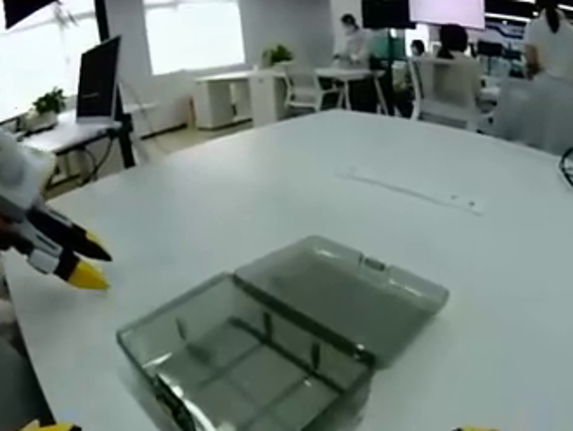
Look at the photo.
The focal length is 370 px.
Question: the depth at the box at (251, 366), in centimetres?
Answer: 27.0 cm.

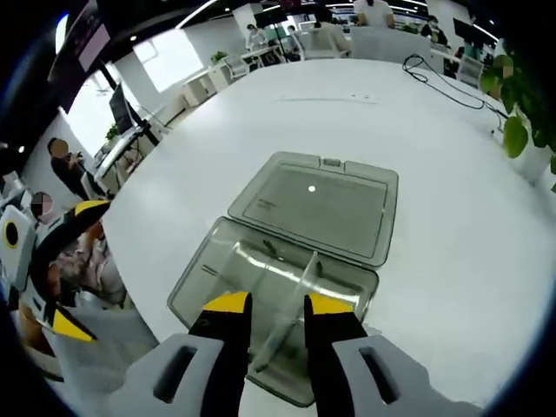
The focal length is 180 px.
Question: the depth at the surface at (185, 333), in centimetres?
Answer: 16.3 cm.

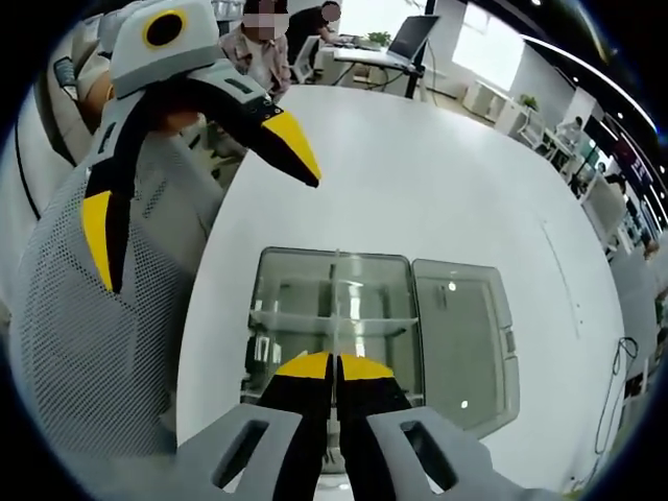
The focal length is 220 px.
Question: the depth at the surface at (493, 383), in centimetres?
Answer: 13.1 cm.

